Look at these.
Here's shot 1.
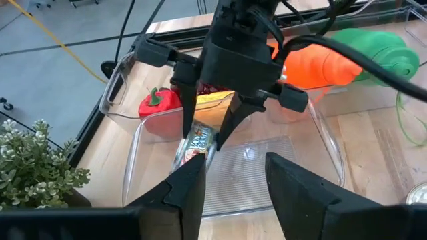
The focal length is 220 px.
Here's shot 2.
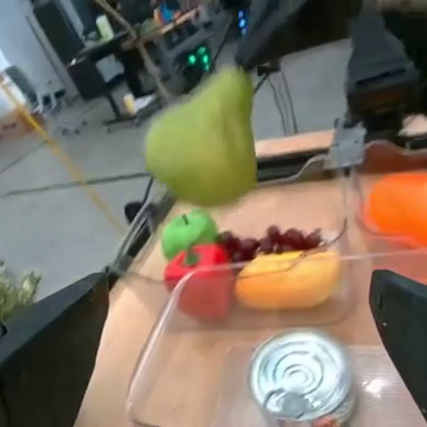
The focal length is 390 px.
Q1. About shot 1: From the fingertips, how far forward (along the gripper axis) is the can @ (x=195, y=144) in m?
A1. 0.130

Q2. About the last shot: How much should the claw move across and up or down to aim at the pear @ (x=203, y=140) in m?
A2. left: 0.011; up: 0.016

